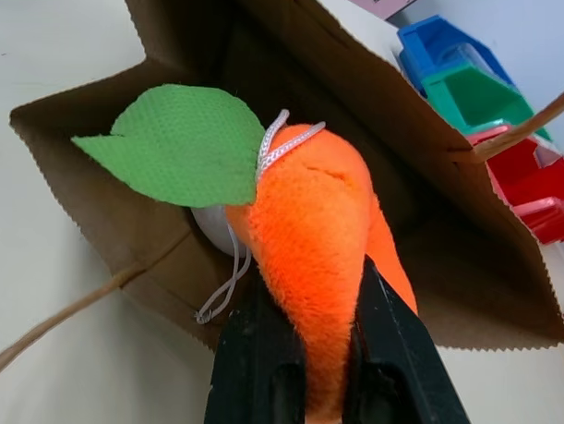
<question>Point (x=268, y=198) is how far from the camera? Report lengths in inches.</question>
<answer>2.9</answer>
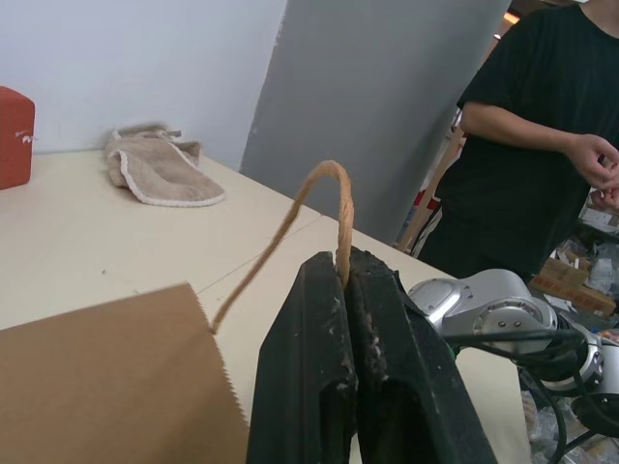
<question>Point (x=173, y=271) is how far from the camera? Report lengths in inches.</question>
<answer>17.2</answer>
